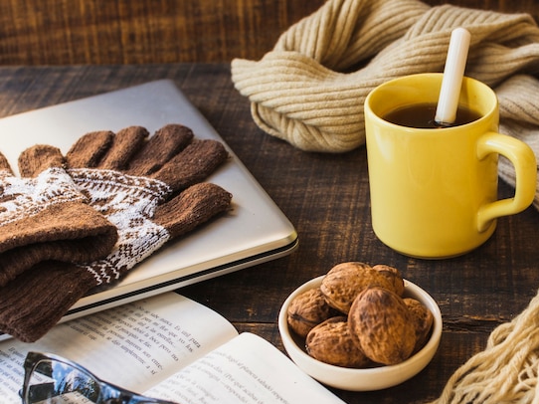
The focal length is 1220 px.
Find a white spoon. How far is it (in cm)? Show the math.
Location: (452, 77)
Opposite edges: (443, 125), (462, 28)
Apparent size = √((462 − 443)² + (125 − 28)²) = 99 px
True size ≈ 6.4 cm
Distance = focal length × true size ÷ apparent size = 1220 × 6.4 ÷ 99 = 78.9 cm
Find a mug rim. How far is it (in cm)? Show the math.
Location: (437, 80)
Opposite edges: (365, 101), (497, 101)
Apparent size = 497 − 365 = 132 px
True size ≈ 8.4 cm
Distance = focal length × true size ÷ apparent size = 1220 × 8.4 ÷ 132 = 77.6 cm
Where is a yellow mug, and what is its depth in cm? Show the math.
Location: (440, 171)
Opposite edges: (410, 76), (463, 253)
Apparent size = √((463 − 410)² + (253 − 76)²) = 185 px
True size ≈ 11.8 cm
Distance = focal length × true size ÷ apparent size = 1220 × 11.8 ÷ 185 = 77.8 cm
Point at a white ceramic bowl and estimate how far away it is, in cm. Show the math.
Location: (366, 373)
Opposite edges: (288, 353), (438, 345)
Apparent size = √((438 − 288)² + (353 − 345)²) = 150 px
True size ≈ 8.5 cm
Distance = focal length × true size ÷ apparent size = 1220 × 8.5 ÷ 150 = 69.1 cm
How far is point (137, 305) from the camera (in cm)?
78.0
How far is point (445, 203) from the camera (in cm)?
77.8
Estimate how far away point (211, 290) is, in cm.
79.6
